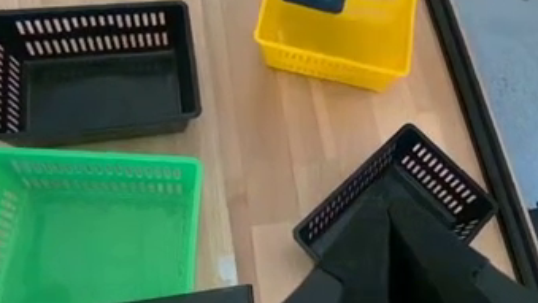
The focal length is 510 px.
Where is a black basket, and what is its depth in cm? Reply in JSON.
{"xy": [86, 67], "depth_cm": 45.7}
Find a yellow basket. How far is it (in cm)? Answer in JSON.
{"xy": [332, 35], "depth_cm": 56.2}
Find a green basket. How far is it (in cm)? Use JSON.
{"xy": [75, 235], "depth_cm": 40.4}
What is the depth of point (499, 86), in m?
1.574
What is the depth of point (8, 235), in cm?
38.3
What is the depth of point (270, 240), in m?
0.454
